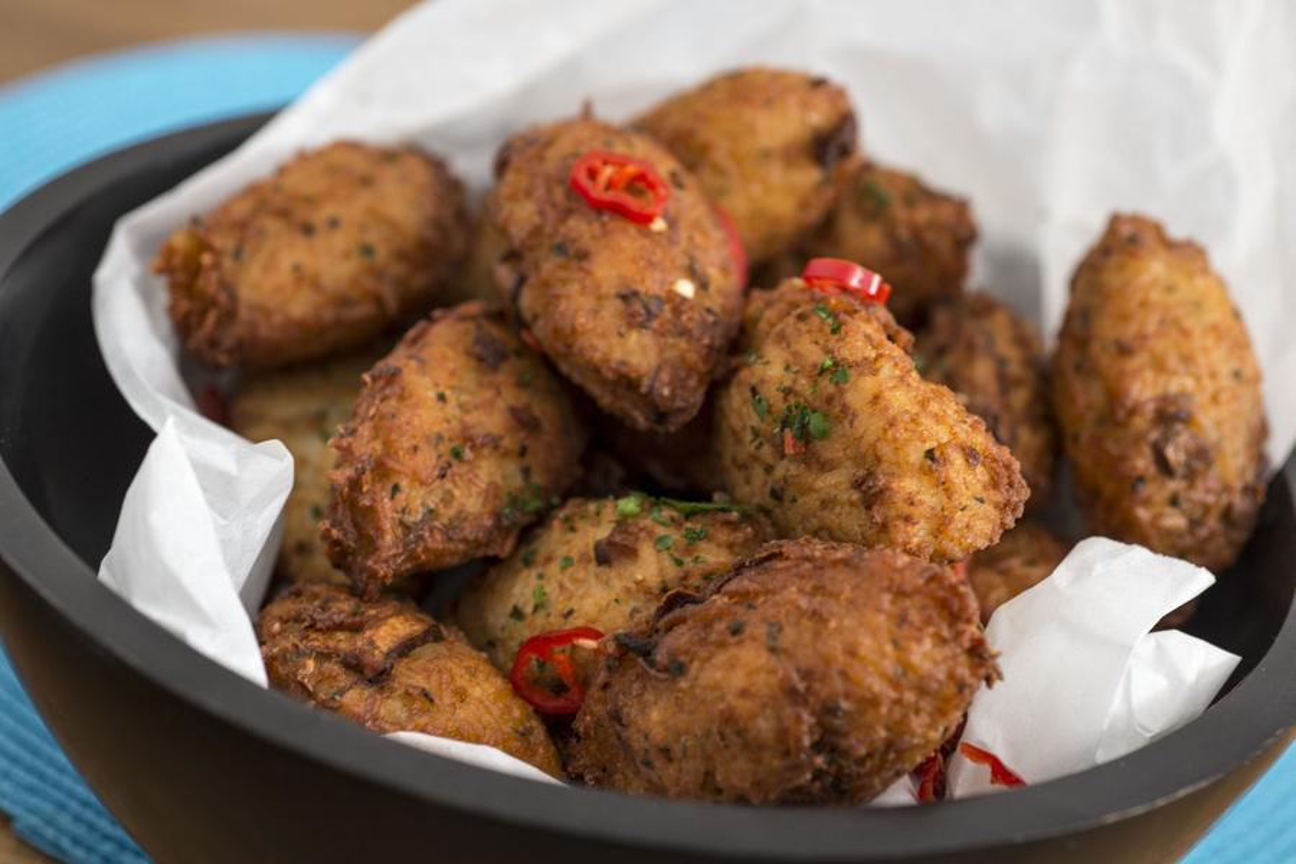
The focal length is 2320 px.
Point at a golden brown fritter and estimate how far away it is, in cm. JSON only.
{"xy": [789, 681], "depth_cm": 26.1}
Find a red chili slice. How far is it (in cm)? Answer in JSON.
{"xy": [621, 185], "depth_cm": 33.1}
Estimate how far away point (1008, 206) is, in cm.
41.0
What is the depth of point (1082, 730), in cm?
29.1
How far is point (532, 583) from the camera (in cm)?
31.0
